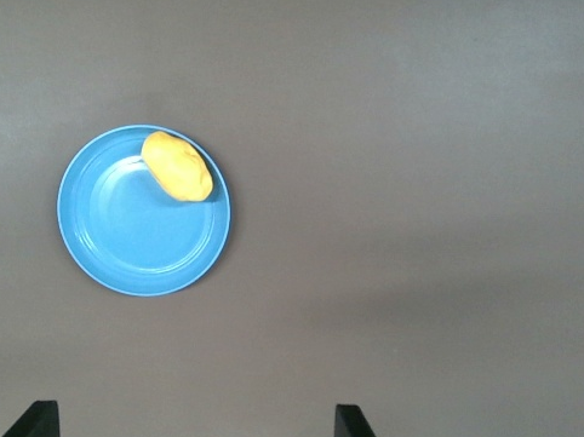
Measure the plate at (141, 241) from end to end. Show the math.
Actual size ≈ 19.9 cm
Opposite edges: (57, 210), (229, 210)
Size in the image = 229 - 57 = 172 px
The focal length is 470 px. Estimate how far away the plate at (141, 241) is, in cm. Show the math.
Depth = focal length · actual size / size in the image = 470 · 19.9 / 172 = 54.4 cm
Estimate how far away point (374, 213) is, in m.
0.565
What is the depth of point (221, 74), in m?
0.536
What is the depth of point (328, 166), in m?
0.555
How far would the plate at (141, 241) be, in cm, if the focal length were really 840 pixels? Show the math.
Depth = focal length · actual size / size in the image = 840 · 19.9 / 172 = 97.2 cm
